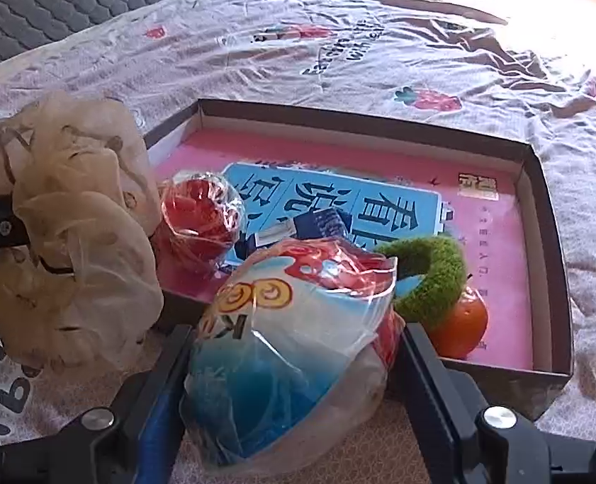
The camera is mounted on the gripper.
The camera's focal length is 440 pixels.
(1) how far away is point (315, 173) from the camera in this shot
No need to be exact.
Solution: Point (315, 173) sits about 13 inches away.
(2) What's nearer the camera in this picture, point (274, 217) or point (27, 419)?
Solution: Point (27, 419) is closer.
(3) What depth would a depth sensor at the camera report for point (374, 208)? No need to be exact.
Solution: About 12 inches from the camera.
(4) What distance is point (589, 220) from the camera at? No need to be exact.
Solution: The depth is 11 inches.
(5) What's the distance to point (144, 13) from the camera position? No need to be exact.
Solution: I'd say 30 inches.
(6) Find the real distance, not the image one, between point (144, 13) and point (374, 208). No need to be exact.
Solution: Straight line: 29 inches.
